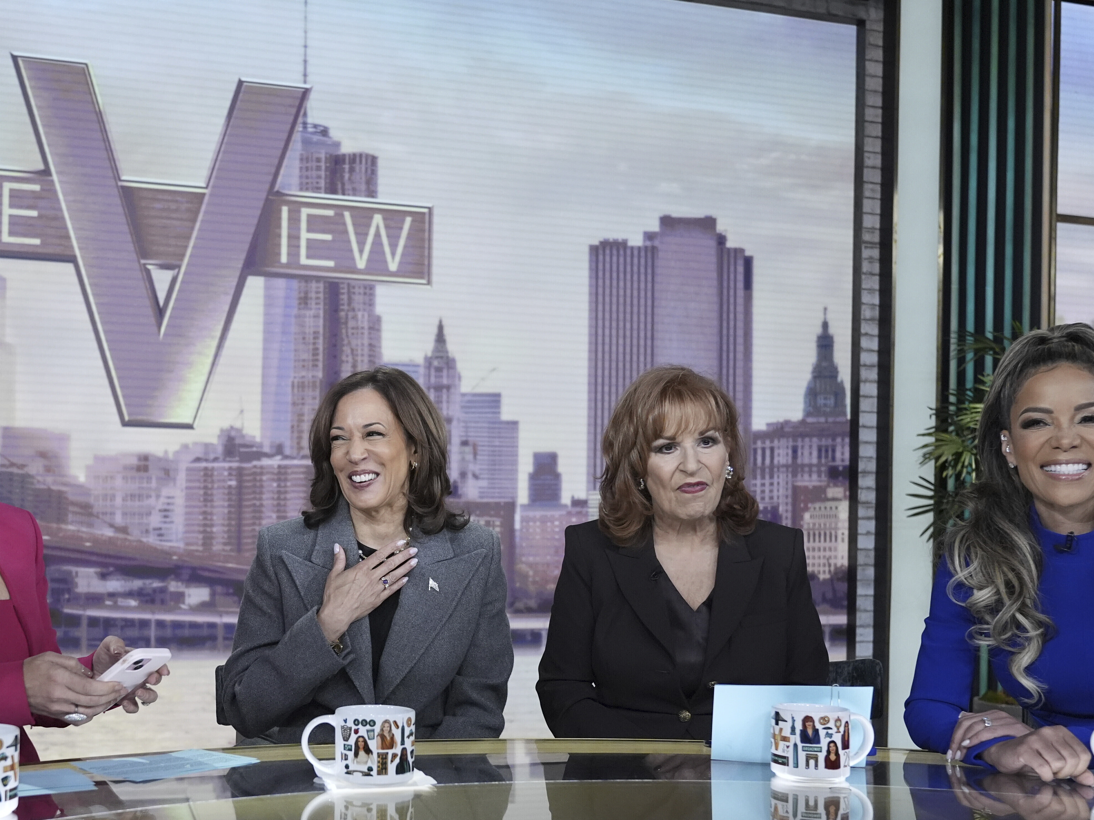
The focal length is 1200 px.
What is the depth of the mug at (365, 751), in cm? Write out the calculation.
Edge pixels: (301, 746), (414, 746)
True span ≈ 12.6 cm
Span in pixels = 414 − 301 = 113 px
Depth = focal length × true span ÷ span in pixels = 1200 × 12.6 ÷ 113 = 133.8 cm
